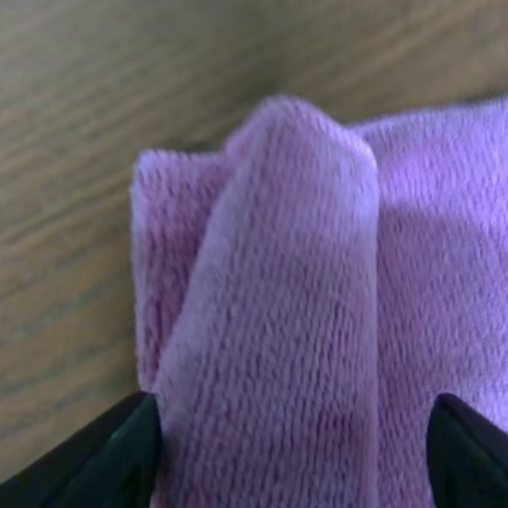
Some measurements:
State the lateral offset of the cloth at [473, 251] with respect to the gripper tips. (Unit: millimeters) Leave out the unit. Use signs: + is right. +52
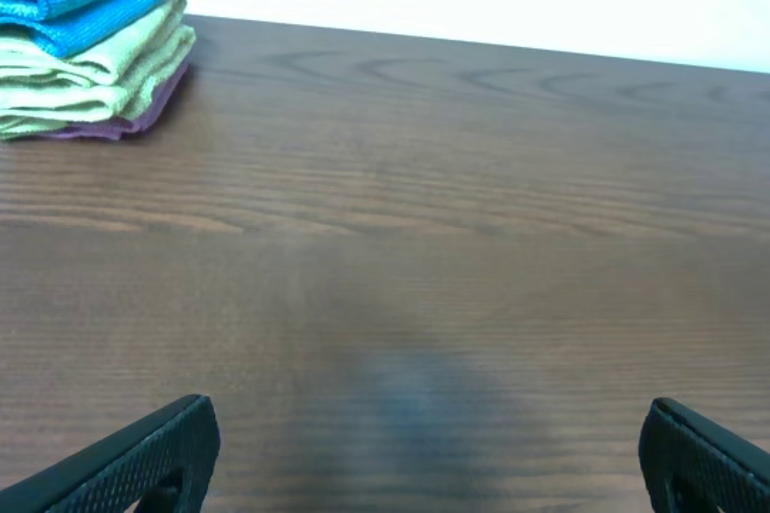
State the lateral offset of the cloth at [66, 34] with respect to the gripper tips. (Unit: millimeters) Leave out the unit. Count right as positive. -222
